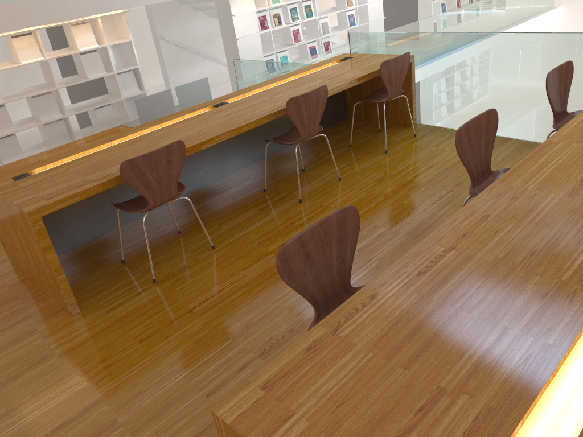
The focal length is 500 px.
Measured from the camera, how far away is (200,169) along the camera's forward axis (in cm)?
381

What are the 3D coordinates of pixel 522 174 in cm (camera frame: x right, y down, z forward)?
(88, -17, 191)

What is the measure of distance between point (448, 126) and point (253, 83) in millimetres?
2731

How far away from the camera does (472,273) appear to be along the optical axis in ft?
4.63

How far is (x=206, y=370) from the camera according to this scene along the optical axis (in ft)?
6.84

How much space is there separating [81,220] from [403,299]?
2519 millimetres

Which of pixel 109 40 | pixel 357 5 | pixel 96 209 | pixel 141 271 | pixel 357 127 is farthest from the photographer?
pixel 357 5

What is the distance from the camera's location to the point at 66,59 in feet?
24.9

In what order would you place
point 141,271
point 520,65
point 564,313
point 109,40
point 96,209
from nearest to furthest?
point 564,313, point 141,271, point 96,209, point 520,65, point 109,40

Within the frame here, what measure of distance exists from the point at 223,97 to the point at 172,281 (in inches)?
64.0

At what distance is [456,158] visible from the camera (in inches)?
144

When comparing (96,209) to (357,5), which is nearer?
(96,209)

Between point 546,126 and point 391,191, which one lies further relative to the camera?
point 546,126

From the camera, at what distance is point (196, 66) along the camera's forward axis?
31.6 ft

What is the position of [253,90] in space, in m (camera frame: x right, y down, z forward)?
(-0.29, -0.97, 3.84)

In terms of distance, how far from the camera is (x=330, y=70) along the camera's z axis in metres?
4.09

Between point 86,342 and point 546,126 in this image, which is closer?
point 86,342

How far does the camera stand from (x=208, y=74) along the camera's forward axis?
9869 mm

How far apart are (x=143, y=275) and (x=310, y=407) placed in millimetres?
1965

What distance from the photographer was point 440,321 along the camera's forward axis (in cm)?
126

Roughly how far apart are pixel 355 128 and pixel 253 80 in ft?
6.59

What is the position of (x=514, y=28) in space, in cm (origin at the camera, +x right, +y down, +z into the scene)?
(492, -420, 1115)

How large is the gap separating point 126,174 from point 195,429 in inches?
50.2
